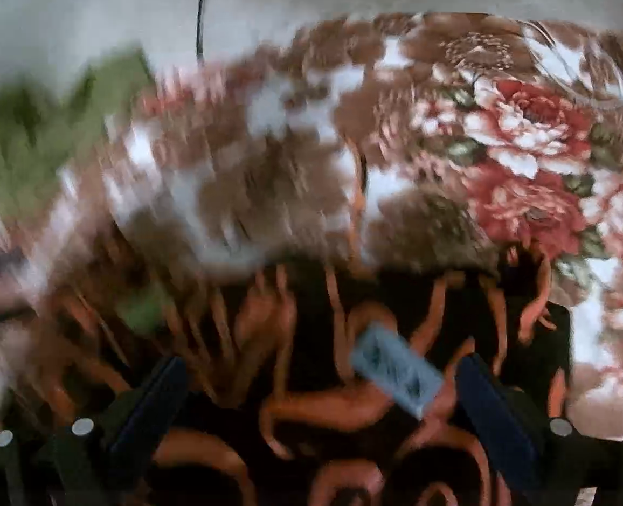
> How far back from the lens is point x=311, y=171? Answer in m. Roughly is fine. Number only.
0.40
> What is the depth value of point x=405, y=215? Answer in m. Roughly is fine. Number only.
0.32
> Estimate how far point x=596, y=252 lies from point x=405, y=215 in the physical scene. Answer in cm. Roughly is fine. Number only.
21
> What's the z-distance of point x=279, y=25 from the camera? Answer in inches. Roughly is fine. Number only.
21
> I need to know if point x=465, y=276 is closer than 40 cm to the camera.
yes
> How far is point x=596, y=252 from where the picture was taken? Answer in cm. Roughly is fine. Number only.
24
